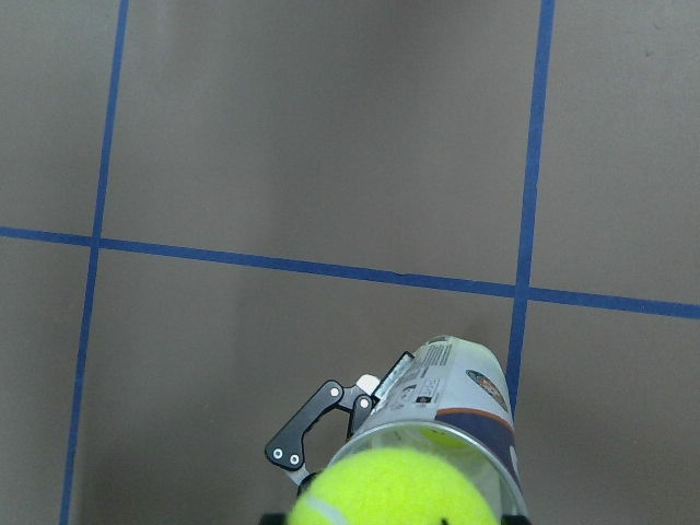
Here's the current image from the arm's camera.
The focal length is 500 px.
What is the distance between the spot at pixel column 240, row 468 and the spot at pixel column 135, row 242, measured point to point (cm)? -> Roughly 23.4 cm.
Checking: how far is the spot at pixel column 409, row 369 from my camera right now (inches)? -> Roughly 11.2 in from the viewpoint.
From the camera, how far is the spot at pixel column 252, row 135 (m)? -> Roughly 0.457 m from the viewpoint.
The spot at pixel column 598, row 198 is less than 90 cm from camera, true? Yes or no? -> Yes
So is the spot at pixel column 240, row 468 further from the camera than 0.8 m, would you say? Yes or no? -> No
